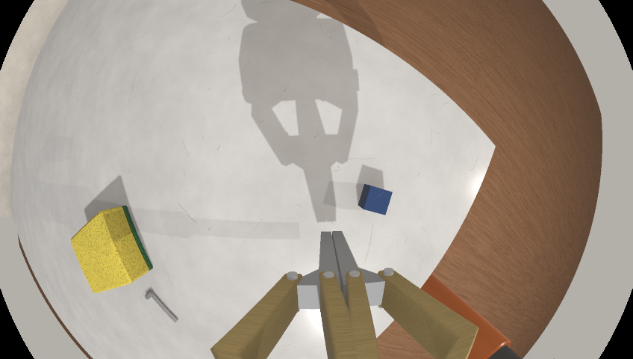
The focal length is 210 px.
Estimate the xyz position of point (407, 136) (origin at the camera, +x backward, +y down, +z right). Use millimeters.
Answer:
(-157, -35, 75)

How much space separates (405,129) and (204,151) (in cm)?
16.6

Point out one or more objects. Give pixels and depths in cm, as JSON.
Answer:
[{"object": "hex key", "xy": [160, 304], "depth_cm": 15.3}, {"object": "sponge", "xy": [110, 250], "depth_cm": 11.4}, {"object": "block", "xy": [375, 199], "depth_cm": 14.1}]

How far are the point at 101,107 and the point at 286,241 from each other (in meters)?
0.272

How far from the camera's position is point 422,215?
16.1 centimetres

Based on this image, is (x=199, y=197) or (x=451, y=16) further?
(x=451, y=16)

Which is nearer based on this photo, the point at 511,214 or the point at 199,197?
the point at 199,197

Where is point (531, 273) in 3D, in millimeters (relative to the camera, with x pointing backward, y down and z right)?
(-998, 835, 1913)

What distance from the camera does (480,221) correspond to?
3.058 feet

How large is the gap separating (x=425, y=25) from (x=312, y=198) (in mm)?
1311

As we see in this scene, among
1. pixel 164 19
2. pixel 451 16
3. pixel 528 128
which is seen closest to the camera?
pixel 164 19

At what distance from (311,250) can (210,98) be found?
15.0cm

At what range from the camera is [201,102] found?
14.9 centimetres

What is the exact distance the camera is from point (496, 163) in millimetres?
919

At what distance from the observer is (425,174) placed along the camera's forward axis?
16.0 centimetres

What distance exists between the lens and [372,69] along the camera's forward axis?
6.04 inches

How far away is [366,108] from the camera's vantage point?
0.155m

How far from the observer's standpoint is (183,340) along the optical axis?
0.161 meters
